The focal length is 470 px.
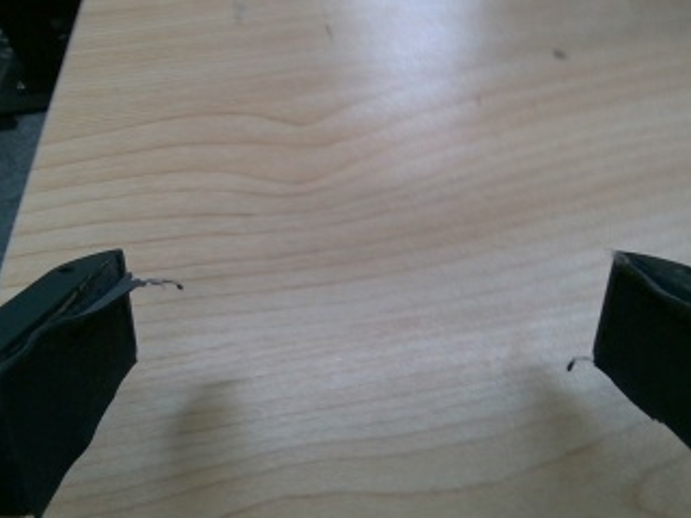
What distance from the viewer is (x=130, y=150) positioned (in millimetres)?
176

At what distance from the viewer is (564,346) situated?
133 millimetres

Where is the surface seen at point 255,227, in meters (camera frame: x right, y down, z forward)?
(-0.030, -0.011, 0.156)

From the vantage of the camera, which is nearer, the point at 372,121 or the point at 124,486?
the point at 124,486

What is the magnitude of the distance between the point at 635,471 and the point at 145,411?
0.13m

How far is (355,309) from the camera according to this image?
14.0 centimetres

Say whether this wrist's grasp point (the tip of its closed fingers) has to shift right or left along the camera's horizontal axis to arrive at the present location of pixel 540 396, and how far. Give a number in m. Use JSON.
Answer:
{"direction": "right", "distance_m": 0.049}

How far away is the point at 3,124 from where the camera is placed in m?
1.10

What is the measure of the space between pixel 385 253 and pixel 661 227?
86 mm

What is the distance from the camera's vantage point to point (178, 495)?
0.12 metres

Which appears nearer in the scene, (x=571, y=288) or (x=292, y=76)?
(x=571, y=288)

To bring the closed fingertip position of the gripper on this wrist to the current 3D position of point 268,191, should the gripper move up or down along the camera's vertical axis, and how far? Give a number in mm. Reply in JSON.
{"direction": "up", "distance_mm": 31}

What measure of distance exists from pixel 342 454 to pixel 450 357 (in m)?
0.04

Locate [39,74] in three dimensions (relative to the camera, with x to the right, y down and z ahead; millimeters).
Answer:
(-724, -438, 1058)

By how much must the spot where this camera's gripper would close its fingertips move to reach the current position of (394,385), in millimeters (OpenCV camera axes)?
(11, 27, 15)

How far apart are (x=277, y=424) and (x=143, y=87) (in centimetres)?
15.4

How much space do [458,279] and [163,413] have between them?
94mm

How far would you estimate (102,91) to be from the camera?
19.6 cm

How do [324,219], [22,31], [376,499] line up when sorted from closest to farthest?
[376,499], [324,219], [22,31]

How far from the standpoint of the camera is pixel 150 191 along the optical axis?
16.6 centimetres

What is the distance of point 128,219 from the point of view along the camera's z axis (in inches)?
6.28

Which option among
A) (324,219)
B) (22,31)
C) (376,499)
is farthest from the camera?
(22,31)

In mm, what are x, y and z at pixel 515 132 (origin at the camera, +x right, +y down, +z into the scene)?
(61, -46, 173)

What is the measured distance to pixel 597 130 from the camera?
0.563ft

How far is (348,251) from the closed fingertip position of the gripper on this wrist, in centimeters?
3.8

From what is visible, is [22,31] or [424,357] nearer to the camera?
[424,357]

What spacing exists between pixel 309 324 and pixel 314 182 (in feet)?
0.17
